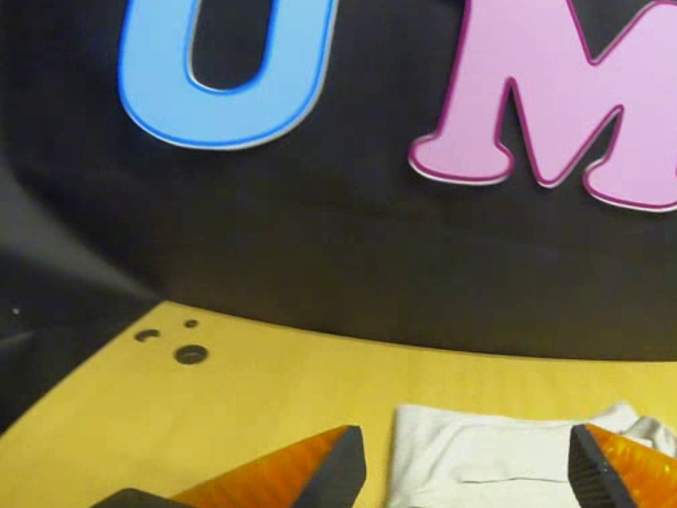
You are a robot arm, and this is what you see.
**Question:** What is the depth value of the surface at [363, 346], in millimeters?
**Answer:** 663 millimeters

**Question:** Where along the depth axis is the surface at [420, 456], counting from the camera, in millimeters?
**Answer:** 426 millimeters

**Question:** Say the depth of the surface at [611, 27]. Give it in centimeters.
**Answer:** 33.4 centimeters

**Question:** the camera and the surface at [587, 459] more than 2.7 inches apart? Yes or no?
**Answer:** Yes

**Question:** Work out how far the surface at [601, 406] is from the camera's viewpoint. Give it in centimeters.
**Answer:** 49.0 centimeters

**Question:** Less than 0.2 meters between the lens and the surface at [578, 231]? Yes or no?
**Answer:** No

